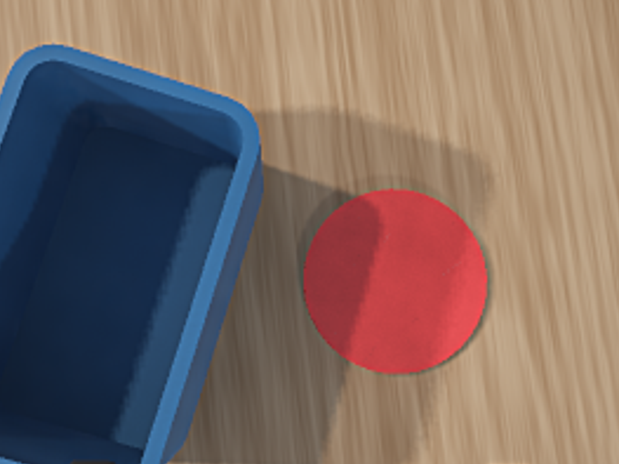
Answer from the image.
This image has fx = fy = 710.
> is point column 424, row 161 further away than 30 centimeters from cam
yes
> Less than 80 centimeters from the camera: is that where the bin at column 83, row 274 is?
yes
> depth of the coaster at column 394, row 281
35.4 centimeters
